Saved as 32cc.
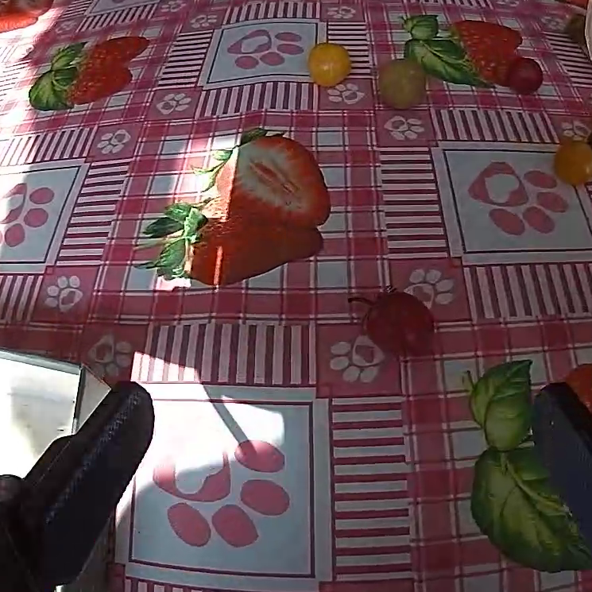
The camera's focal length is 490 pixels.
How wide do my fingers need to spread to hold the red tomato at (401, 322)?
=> 0.023 m
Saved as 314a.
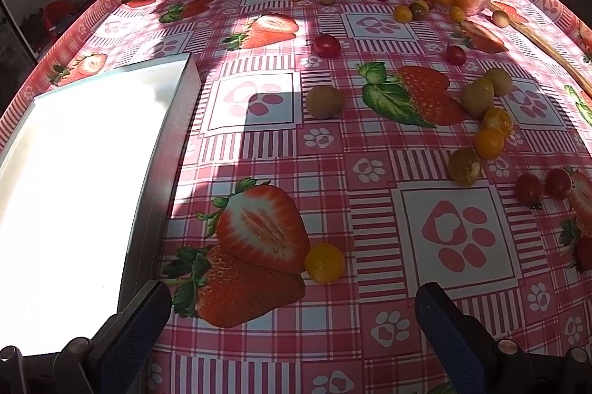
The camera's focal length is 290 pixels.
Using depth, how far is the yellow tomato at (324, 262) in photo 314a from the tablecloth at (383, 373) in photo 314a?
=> 0.062 m
